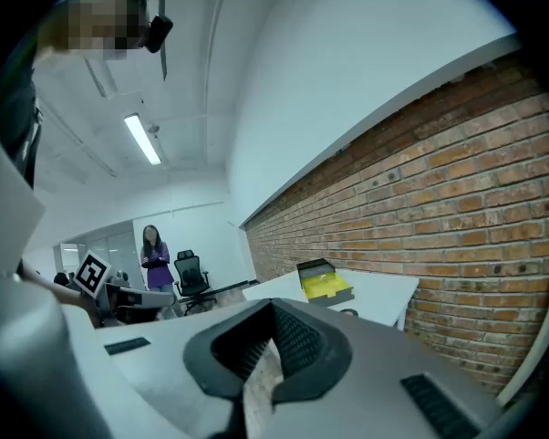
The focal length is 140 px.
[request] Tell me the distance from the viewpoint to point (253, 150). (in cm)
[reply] about 147.3 cm
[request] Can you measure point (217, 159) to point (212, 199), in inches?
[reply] about 38.5 in
